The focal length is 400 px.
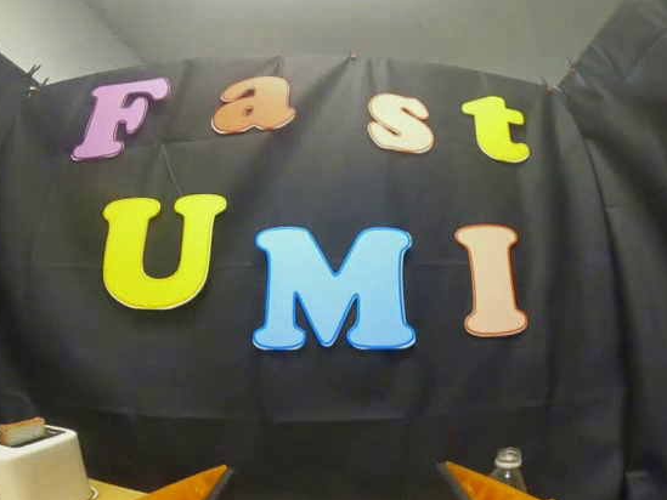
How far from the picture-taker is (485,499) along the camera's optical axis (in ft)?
0.321

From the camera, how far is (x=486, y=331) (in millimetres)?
829

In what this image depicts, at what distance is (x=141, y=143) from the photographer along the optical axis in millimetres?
965

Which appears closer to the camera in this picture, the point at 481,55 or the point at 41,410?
the point at 41,410

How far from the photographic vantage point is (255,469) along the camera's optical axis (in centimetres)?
70.4

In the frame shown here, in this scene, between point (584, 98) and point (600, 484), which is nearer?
point (600, 484)

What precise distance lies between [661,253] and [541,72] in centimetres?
102.1

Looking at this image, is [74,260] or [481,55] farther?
[481,55]

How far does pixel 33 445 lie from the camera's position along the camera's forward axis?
40.3 cm

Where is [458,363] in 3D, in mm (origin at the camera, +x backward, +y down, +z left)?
(-803, 277, -274)

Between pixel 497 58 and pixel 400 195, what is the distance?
3.306 ft

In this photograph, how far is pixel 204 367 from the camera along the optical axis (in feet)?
2.546

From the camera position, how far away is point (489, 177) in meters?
0.973

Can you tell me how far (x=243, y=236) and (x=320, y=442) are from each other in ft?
1.776

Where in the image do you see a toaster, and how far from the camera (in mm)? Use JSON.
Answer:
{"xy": [29, 472], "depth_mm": 365}

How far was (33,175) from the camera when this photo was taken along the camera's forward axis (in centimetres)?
93.0

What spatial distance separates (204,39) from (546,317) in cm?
172.7

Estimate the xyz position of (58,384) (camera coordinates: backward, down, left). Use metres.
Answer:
(-0.741, 0.334, 0.670)
